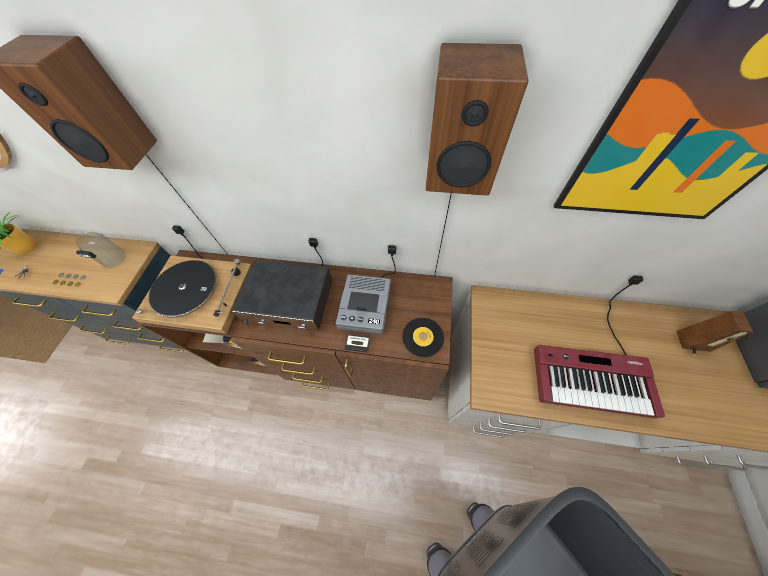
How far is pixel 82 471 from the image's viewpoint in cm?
178.1

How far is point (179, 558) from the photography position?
156.2 cm

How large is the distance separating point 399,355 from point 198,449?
1.509m

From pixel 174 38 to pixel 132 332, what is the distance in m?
1.766

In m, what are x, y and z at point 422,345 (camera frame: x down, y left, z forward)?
(0.238, -0.160, 1.234)

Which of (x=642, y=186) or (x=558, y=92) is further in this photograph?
(x=642, y=186)

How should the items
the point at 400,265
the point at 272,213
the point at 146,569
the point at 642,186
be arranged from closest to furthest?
the point at 642,186
the point at 272,213
the point at 400,265
the point at 146,569

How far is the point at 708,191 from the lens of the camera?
830mm

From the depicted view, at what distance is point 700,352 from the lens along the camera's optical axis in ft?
4.050

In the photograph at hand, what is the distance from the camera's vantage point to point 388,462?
174.4 centimetres

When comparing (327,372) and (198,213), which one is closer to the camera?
(198,213)

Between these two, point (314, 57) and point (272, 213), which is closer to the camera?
point (314, 57)

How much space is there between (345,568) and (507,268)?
5.564ft

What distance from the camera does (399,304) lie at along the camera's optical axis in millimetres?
1344

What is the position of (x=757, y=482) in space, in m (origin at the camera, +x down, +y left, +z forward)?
(0.994, -1.909, 1.522)

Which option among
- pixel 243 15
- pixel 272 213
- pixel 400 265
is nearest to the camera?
pixel 243 15

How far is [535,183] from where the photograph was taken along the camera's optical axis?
0.907 meters

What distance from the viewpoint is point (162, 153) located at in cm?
101.8

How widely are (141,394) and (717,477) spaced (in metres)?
3.505

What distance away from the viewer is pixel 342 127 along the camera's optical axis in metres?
0.841

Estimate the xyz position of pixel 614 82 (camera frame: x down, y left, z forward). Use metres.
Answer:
(-0.454, -0.509, 0.657)

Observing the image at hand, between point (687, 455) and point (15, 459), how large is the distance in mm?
3799

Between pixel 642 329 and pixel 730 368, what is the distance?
0.321m
